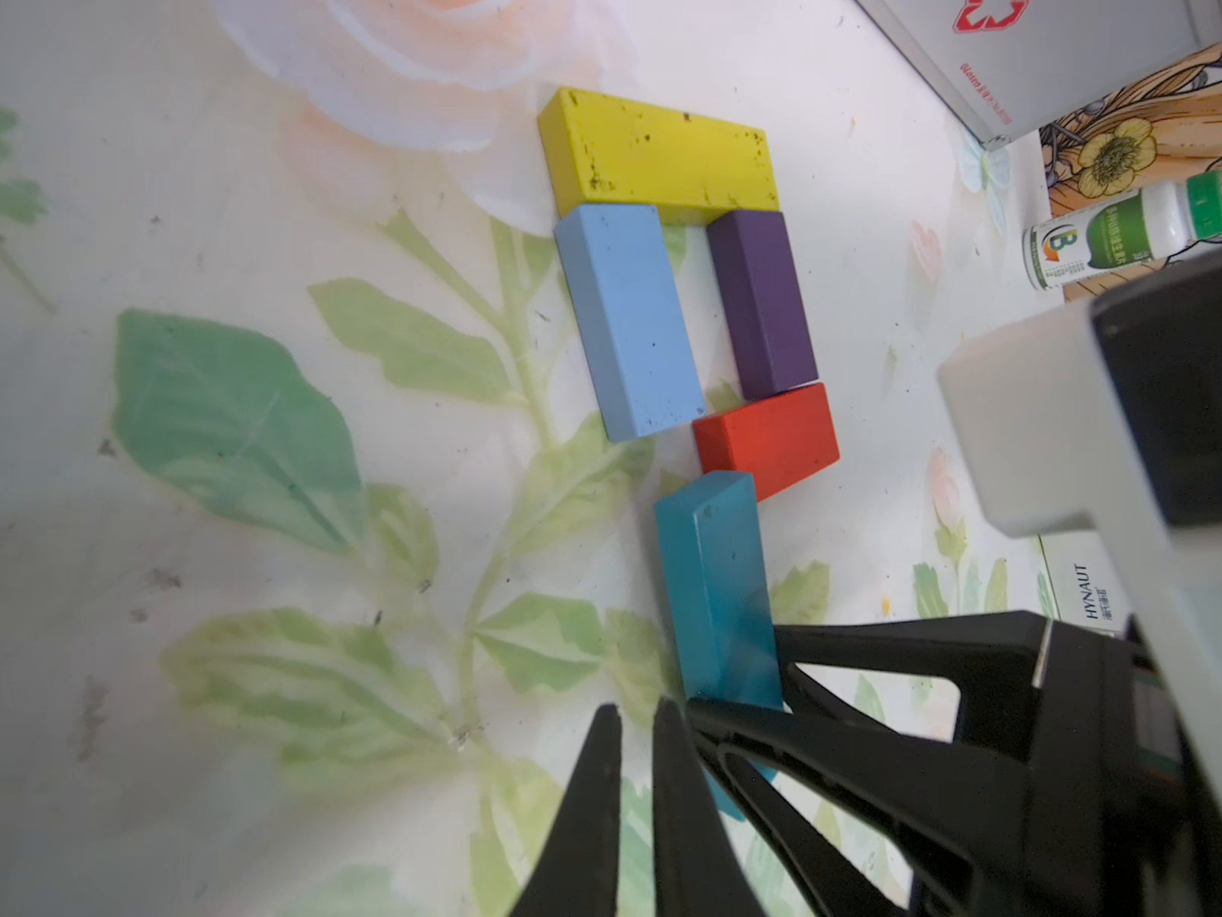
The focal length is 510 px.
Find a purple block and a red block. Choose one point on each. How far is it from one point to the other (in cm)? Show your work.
Purple block: pixel (747, 237), depth ≈ 18.0 cm
Red block: pixel (773, 437), depth ≈ 17.7 cm
Offset in the image plane ≈ 6.6 cm
Depth offset = 18.0 - 17.7 = 0.3 cm
Distance = sqrt(offset in the image plane^2 + depth offset^2) = sqrt(6.6^2 + 0.3^2) = 6.6 cm
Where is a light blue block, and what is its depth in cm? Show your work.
Pixel: (609, 237)
Edge pixels: (580, 329), (679, 304)
Size in pixels = sqrt((679 - 580)^2 + (329 - 304)^2) = 102 px
True size ≈ 3.1 cm
Depth = focal length * true size / size in pixels = 510 * 3.1 / 102 = 15.5 cm
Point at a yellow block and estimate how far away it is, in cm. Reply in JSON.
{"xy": [625, 150], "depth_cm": 15.0}
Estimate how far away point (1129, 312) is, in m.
0.070
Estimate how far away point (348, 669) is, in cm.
10.7
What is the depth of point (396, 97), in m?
0.125
